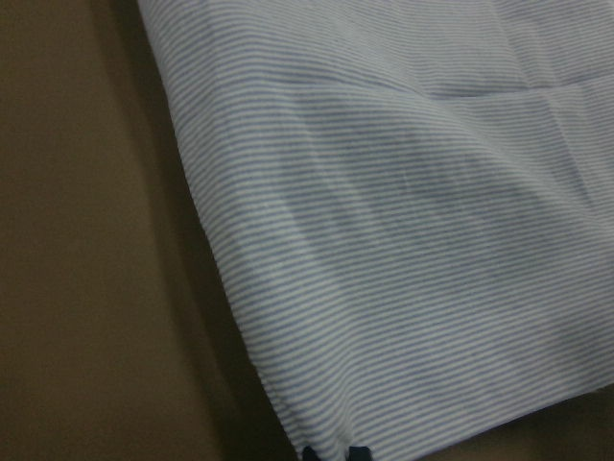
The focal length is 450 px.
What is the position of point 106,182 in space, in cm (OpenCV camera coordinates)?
(-7.4, -1.8, 16.4)

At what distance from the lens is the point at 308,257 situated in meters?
0.169

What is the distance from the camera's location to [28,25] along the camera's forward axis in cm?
17.5

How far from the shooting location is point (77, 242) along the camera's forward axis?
158 mm

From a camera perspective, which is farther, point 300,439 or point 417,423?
point 417,423

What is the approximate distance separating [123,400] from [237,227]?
7.0 centimetres

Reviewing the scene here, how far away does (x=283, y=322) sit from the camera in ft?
0.507

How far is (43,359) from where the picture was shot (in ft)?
0.475

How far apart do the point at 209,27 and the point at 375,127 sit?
0.077 metres

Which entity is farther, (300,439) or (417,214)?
(417,214)

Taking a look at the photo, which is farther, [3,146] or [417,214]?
[417,214]

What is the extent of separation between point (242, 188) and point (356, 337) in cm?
7.4

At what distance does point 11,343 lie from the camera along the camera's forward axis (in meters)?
0.140

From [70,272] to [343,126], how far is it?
11.7cm

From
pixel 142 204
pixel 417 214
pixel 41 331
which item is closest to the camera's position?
pixel 41 331

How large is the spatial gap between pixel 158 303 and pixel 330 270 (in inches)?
2.57

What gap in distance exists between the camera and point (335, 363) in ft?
0.530

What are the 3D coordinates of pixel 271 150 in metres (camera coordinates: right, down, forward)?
(-0.014, -0.031, 0.168)

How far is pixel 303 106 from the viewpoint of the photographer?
17.9 cm

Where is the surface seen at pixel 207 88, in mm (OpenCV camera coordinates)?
(-38, -54, 169)

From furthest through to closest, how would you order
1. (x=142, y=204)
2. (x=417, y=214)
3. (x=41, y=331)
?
(x=417, y=214) → (x=142, y=204) → (x=41, y=331)

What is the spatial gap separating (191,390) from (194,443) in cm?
1.7

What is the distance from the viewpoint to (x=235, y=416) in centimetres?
16.0
